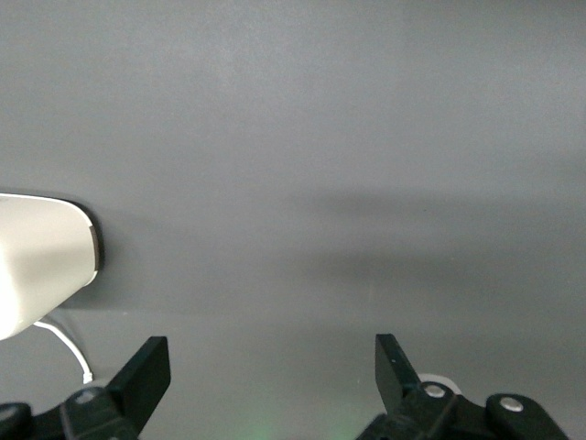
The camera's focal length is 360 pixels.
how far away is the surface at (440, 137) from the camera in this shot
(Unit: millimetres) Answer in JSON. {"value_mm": 452}
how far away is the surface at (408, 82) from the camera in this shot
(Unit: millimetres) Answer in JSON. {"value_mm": 434}
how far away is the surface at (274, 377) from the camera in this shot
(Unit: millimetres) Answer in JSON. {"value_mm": 581}
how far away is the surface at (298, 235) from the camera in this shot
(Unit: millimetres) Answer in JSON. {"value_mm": 502}
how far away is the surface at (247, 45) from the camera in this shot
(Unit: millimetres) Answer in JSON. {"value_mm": 428}
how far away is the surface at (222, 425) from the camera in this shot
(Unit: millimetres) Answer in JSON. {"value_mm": 619}
